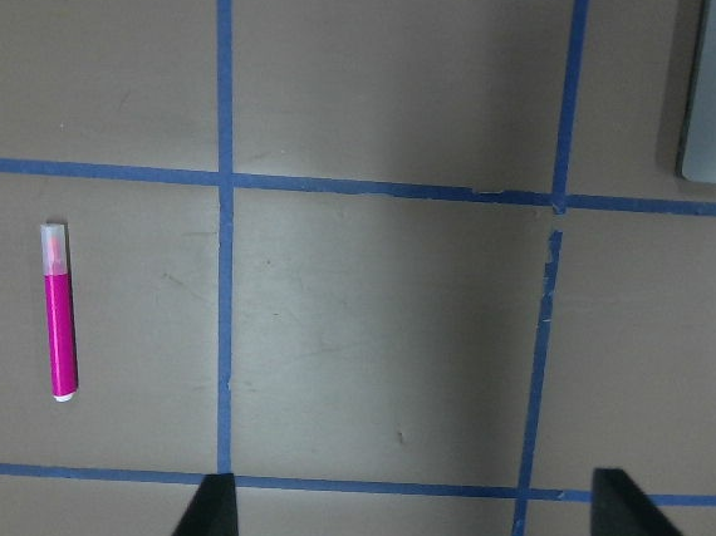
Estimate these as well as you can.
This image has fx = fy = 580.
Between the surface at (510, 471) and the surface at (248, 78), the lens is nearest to the surface at (248, 78).
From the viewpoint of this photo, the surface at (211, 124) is sixteen inches away.
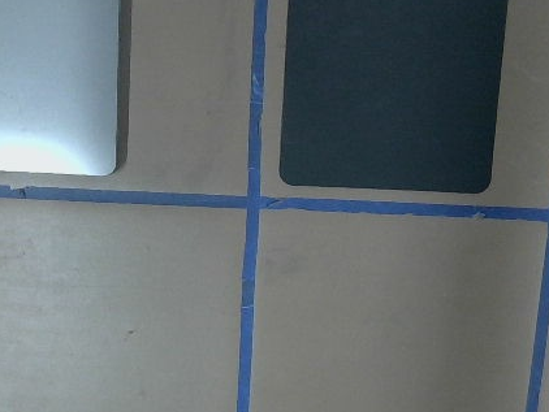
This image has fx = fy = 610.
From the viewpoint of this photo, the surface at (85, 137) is eighteen inches away.
